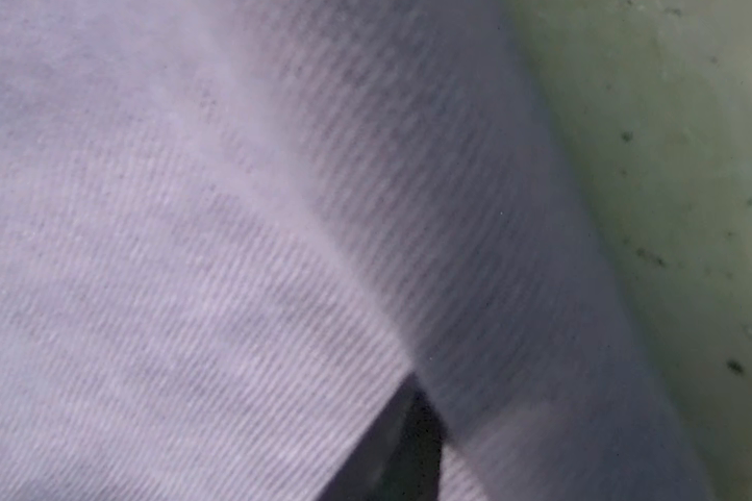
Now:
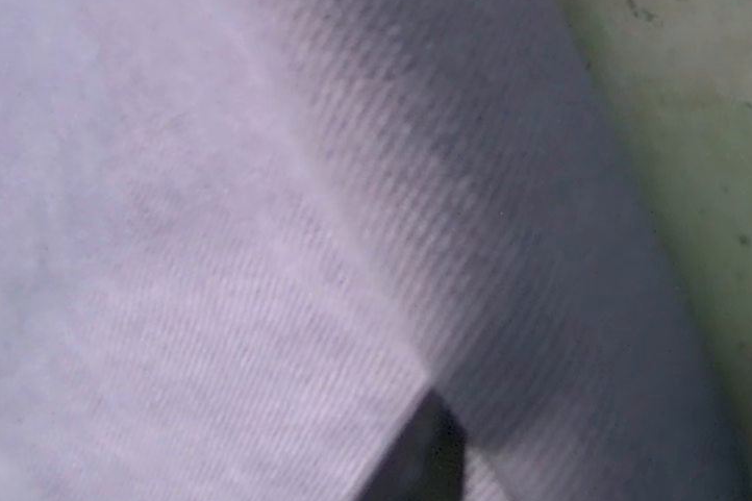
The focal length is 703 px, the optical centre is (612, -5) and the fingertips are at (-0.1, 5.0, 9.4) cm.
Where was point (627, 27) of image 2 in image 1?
out of view
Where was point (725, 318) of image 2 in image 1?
[611, 215]
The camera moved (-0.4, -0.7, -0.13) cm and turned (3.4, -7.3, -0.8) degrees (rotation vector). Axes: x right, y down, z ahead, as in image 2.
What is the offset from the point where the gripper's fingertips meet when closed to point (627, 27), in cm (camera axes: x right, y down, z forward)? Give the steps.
Match in image 1: out of view, so can't triangulate
Estimated depth ≈ 9.6 cm
Right of the camera = (x − centre x) × depth / focal length = (627 − 612) × 9.6 / 703 = 0.2 cm
Down from the camera = (y − centre y) × depth / focal length = (27 − (-5)) × 9.6 / 703 = 0.4 cm
Offset = (right, down, depth) − fingertips = (0.2, 0.4, 9.6) − (-0.1, 5.0, 9.4) = (0.3, -4.6, 0.2) cm
Between the fingers? no
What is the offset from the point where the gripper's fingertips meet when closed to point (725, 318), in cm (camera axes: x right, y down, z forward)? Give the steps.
Match in image 1: (611, 215)
Lens distortion: small, but non-square pixels can throw off triangulation
Estimated depth ≈ 9.7 cm
Right of the camera ≈ 1.5 cm
Down from the camera ≈ 4.1 cm
Offset = (right, down, depth) − fingertips = (1.5, 4.1, 9.7) − (-0.1, 5.0, 9.4) = (1.6, -0.9, 0.3) cm
Between the fingers? maybe
